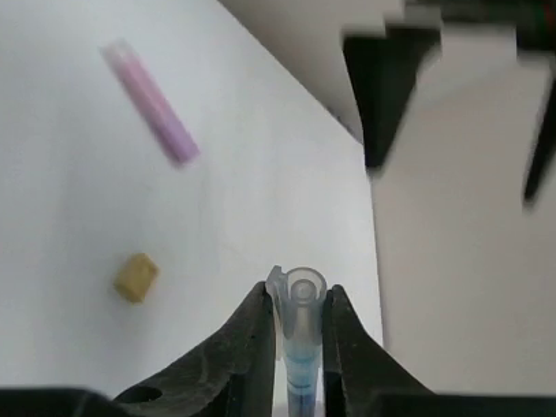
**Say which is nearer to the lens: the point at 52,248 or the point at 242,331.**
point at 242,331

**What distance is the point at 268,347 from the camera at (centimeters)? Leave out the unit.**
11.3

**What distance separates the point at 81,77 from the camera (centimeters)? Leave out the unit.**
44.0

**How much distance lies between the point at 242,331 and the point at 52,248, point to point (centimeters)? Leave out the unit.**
30.3

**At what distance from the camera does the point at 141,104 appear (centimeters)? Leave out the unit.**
48.1

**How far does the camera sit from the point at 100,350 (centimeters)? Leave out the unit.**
37.8

